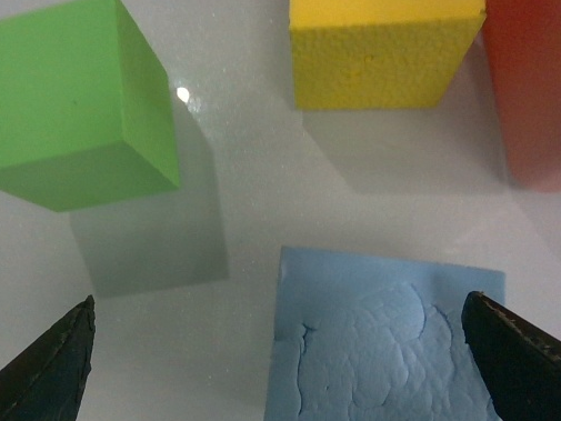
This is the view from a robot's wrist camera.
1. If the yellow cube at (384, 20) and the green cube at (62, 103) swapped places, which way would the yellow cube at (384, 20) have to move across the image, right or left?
left
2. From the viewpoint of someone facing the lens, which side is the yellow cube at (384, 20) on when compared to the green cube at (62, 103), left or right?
left
